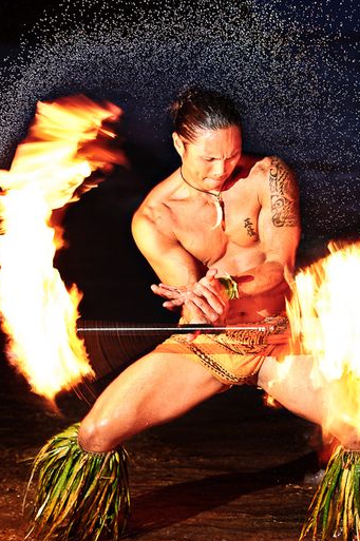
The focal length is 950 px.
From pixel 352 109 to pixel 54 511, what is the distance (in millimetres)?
12491

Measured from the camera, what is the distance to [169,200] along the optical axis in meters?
4.37

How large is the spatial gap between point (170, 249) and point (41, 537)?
4.45 ft

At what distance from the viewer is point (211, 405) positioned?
294 inches

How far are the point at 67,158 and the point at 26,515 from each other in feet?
5.59

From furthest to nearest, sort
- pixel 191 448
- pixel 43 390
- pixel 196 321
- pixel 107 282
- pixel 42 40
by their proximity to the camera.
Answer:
pixel 42 40 → pixel 107 282 → pixel 191 448 → pixel 43 390 → pixel 196 321

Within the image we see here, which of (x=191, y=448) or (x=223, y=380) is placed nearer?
(x=223, y=380)

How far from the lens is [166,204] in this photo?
4.36m

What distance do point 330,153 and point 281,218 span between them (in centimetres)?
1249

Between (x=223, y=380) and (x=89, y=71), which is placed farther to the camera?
(x=89, y=71)

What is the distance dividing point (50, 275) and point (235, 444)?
2.48 metres

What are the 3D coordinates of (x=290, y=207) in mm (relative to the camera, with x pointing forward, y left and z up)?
(4244, -497, 284)

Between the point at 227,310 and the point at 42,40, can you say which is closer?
the point at 227,310

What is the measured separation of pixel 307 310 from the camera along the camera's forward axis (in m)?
3.90

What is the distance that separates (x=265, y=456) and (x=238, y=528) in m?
1.51

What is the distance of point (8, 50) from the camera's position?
1707cm

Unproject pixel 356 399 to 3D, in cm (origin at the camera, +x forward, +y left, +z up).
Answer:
(379, -70, -51)

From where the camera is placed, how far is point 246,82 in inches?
556

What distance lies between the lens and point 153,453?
5.74 metres

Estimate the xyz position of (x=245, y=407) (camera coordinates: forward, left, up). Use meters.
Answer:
(7.41, -0.51, -1.07)

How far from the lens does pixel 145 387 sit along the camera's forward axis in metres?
3.93

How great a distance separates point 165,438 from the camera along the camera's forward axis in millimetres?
6217

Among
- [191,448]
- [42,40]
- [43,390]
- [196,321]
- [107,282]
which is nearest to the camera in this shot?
[196,321]
